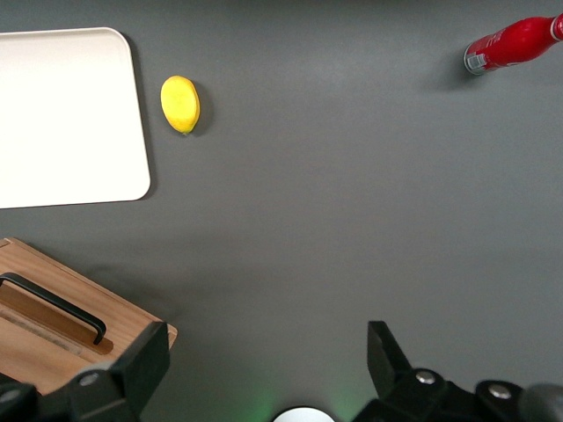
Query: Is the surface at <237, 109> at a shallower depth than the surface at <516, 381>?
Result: yes
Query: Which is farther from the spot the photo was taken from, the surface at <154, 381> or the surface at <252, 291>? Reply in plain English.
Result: My answer is the surface at <252, 291>.
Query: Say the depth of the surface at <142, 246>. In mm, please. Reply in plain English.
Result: Approximately 603 millimetres.
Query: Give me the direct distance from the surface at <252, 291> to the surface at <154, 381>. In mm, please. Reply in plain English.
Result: Looks like 511 millimetres.
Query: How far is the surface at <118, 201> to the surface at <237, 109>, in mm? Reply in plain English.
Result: roughly 261 millimetres
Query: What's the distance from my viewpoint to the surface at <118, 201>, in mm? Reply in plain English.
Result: Looks like 584 millimetres.
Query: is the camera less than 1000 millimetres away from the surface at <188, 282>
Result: yes
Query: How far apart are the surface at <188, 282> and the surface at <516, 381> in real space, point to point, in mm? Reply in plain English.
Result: approx 692 millimetres
